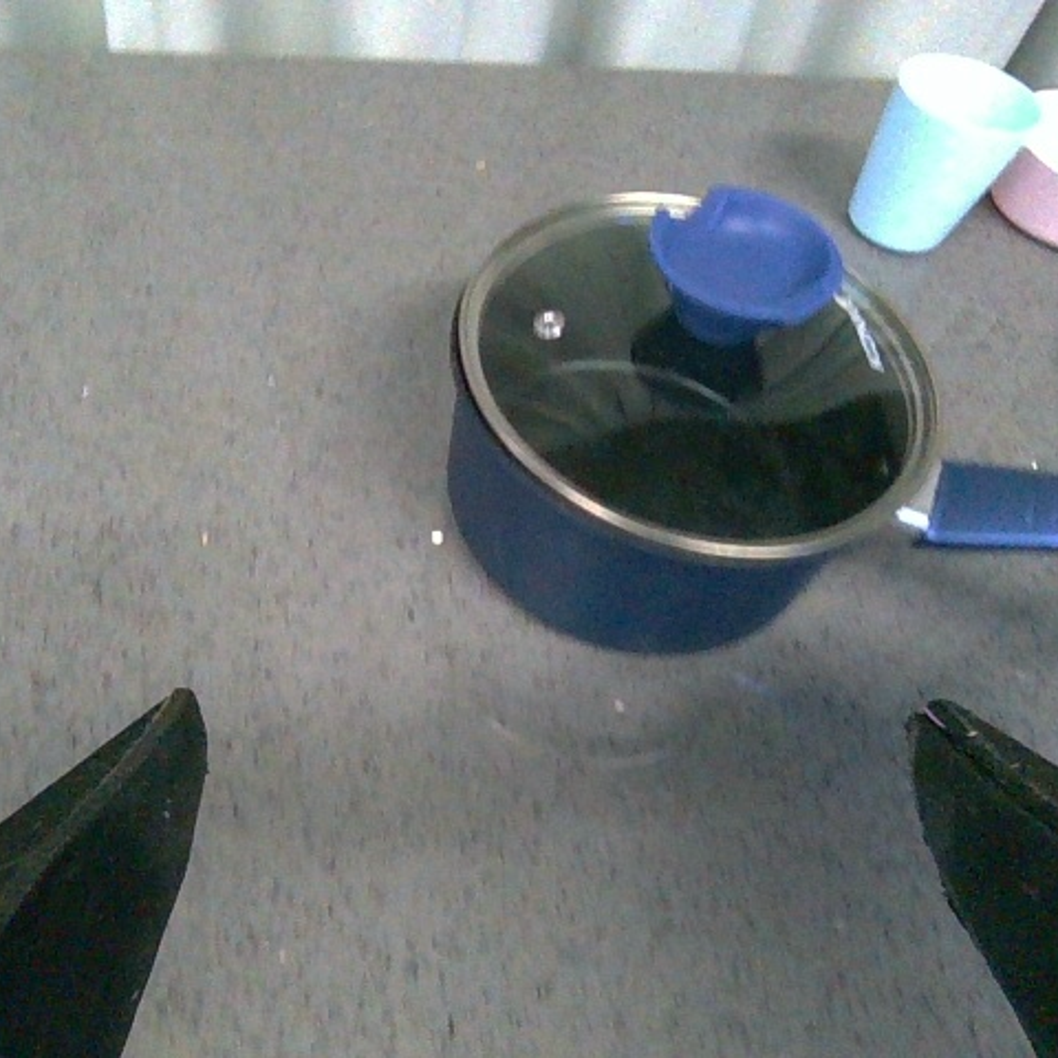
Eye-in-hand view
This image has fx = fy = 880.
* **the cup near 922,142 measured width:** 65 mm
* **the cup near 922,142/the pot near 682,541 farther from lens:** the cup
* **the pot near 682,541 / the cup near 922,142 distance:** 330 mm
